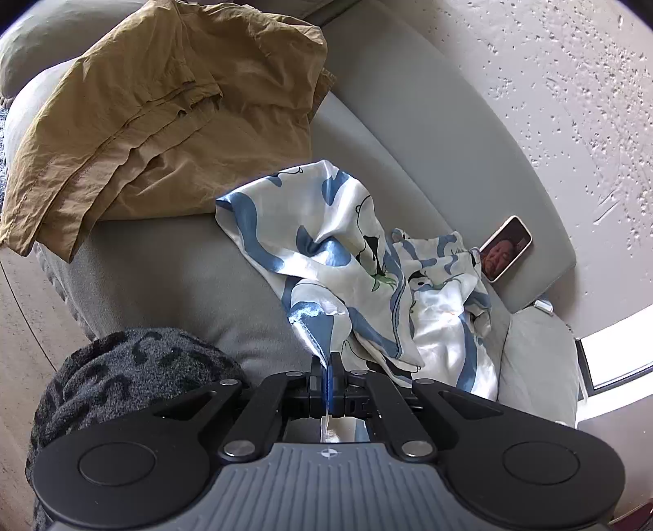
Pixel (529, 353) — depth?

around 22 inches

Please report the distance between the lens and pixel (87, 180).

around 5 inches

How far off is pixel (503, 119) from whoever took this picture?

around 24 inches

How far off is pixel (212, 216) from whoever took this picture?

around 9 inches

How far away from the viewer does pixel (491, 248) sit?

around 25 inches

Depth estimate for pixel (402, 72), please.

around 23 inches

